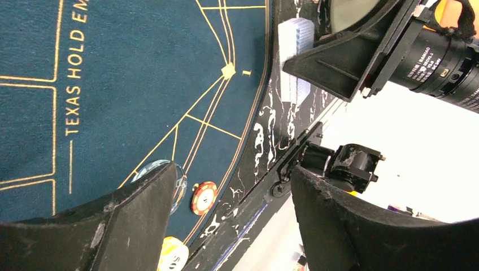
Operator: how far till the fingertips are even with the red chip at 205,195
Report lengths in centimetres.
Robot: The red chip at 205,195 is 5.3 centimetres ahead.
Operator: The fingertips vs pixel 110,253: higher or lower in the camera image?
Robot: The fingertips are higher in the camera image.
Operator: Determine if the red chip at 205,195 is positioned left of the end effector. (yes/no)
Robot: Yes
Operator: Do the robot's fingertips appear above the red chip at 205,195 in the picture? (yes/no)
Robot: Yes.
